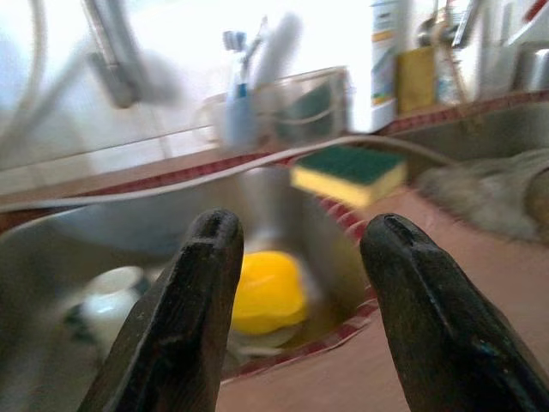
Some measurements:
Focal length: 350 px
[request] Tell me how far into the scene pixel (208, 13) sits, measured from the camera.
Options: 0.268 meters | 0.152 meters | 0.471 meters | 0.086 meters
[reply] 0.471 meters
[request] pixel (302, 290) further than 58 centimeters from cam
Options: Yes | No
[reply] No
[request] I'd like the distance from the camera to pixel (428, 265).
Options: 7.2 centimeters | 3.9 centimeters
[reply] 7.2 centimeters
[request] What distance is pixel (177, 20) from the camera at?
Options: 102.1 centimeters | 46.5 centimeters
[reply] 46.5 centimeters
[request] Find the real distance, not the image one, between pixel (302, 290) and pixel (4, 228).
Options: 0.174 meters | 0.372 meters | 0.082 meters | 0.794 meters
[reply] 0.372 meters
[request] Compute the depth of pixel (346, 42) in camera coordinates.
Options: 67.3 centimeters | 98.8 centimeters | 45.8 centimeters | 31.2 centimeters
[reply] 45.8 centimeters
